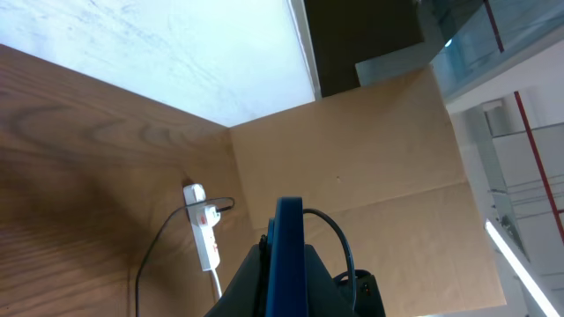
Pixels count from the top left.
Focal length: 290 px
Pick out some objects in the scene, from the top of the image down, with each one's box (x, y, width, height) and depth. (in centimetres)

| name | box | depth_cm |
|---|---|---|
| brown cardboard sheet | [231, 69, 234, 160] | 99.4 |
| brown cardboard sheet | [305, 183, 200, 134] | 94.8 |
| white power strip | [183, 184, 38, 114] | 65.7 |

